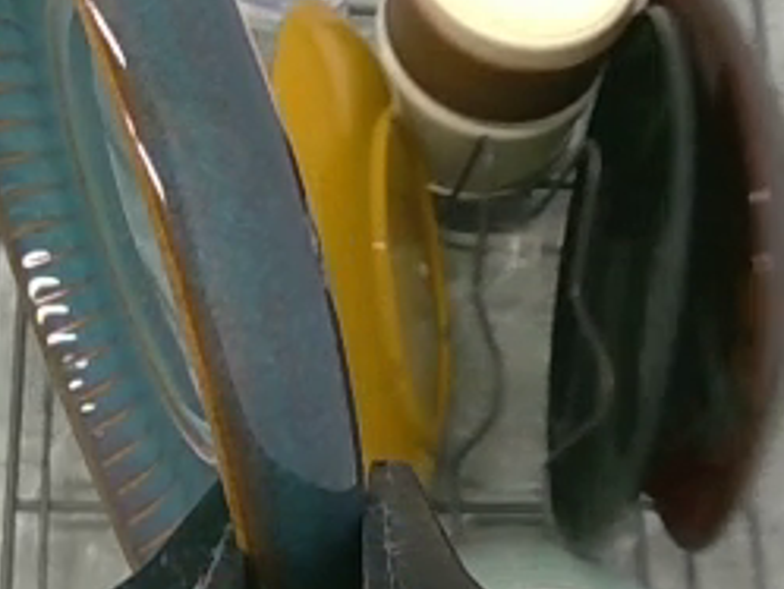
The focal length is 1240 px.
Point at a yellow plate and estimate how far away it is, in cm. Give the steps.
Location: (354, 155)
Edge pixels: (318, 4), (433, 472)
Size in the image = √((433 − 318)² + (472 − 4)²) = 482 px
Real size ≈ 12.6 cm
Depth = focal length × real size / size in the image = 1240 × 12.6 / 482 = 32.4 cm
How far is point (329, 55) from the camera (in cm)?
31.4
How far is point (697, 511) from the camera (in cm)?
30.3
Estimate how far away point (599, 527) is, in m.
0.33
